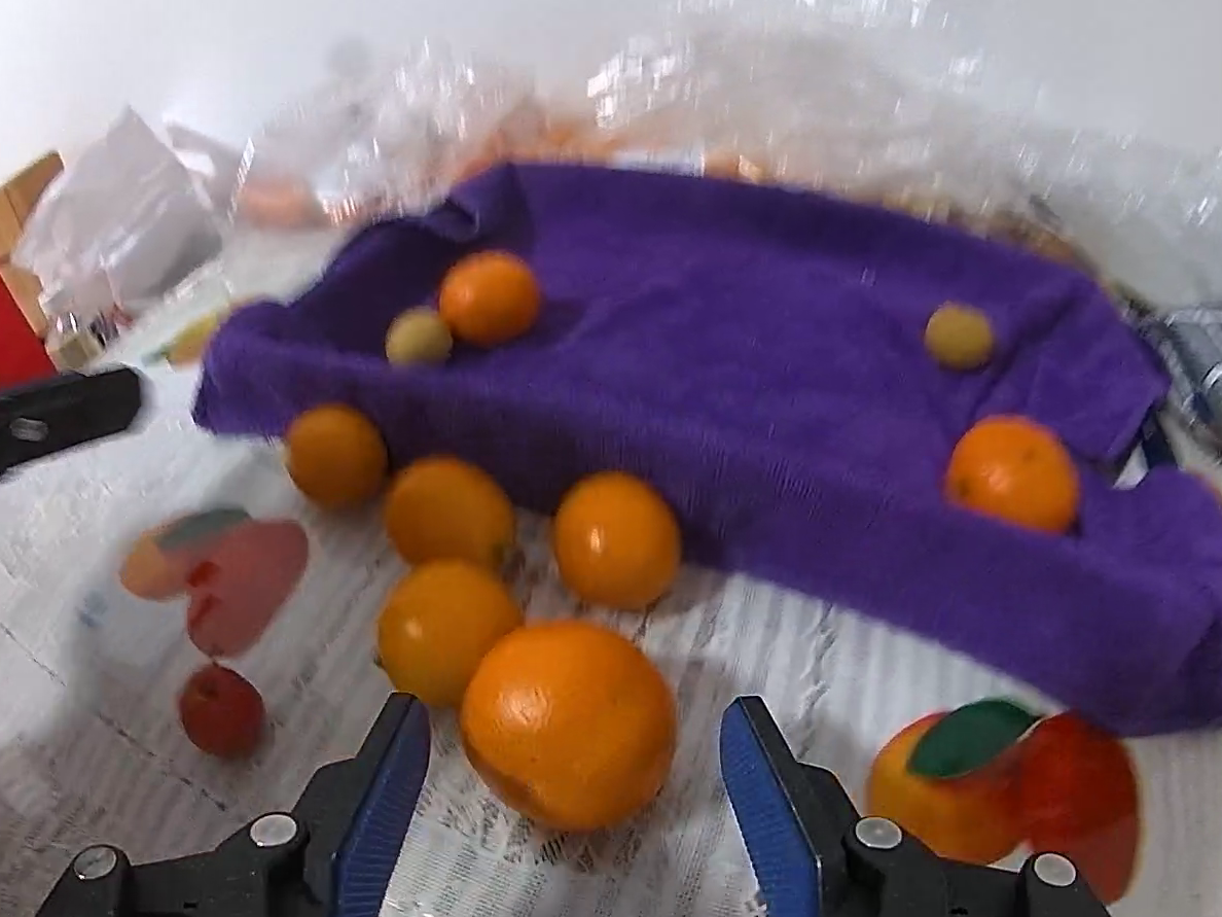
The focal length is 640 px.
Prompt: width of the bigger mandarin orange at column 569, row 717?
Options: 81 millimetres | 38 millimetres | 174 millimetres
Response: 38 millimetres

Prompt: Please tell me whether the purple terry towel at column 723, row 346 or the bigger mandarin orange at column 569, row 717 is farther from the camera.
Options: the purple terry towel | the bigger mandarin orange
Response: the purple terry towel

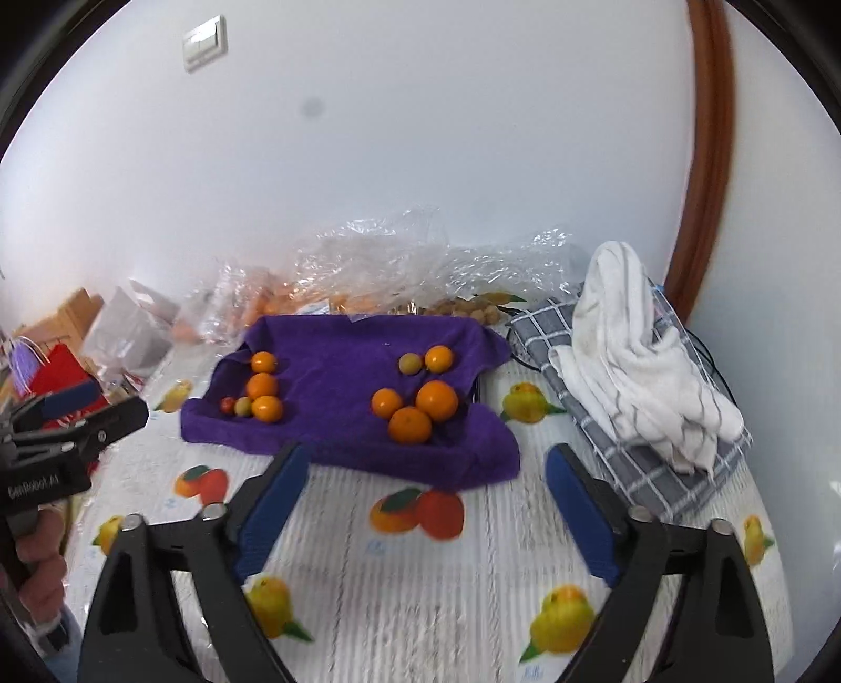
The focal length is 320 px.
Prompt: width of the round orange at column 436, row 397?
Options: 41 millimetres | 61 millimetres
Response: 41 millimetres

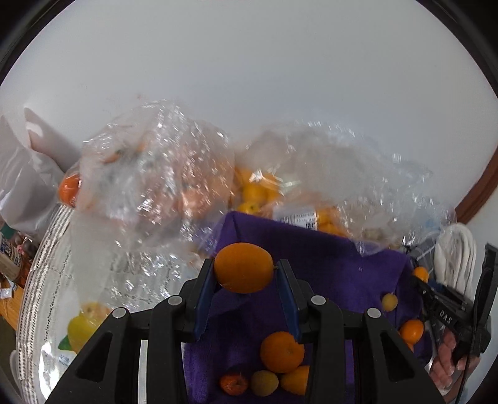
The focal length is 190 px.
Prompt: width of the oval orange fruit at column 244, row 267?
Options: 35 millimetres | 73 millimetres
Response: 35 millimetres

